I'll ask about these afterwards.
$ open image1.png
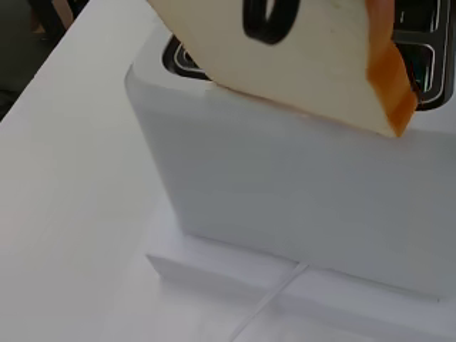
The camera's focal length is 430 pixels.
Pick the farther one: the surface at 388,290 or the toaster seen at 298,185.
the surface at 388,290
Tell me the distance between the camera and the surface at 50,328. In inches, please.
16.3 inches
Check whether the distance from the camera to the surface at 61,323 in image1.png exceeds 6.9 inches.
yes
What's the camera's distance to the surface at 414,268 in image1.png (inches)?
12.2 inches
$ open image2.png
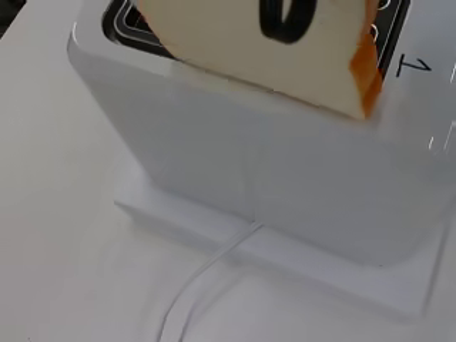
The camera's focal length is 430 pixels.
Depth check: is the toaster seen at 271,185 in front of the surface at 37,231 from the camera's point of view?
yes
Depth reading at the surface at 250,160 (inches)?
10.8 inches
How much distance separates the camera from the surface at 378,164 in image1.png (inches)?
9.3 inches
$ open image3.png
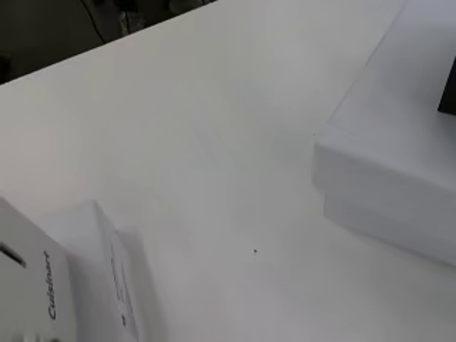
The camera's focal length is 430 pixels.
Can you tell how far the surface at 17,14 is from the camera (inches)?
70.7 inches
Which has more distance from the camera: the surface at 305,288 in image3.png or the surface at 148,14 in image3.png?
the surface at 148,14 in image3.png
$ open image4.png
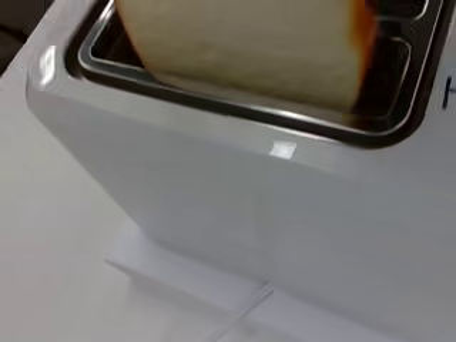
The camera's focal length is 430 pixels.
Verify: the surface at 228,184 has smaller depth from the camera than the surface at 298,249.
yes
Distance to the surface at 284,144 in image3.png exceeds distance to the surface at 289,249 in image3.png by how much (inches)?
2.6 inches
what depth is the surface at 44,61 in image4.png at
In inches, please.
8.4 inches
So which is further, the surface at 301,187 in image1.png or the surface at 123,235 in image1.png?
the surface at 123,235 in image1.png
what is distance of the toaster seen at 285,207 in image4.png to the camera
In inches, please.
7.6 inches
